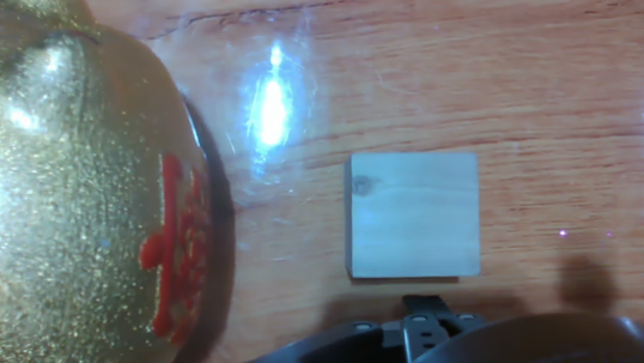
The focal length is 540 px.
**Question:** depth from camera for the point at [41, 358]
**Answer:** 5.6 inches

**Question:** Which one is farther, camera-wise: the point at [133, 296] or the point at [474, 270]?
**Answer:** The point at [474, 270]

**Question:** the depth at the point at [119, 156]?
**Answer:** 6.2 inches

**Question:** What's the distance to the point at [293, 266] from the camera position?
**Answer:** 10.1 inches

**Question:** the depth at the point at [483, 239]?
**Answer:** 10.2 inches

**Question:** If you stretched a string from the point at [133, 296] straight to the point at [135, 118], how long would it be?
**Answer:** 2.1 inches

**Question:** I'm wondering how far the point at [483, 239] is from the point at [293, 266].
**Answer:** 3.6 inches

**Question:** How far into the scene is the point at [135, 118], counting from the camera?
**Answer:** 6.5 inches

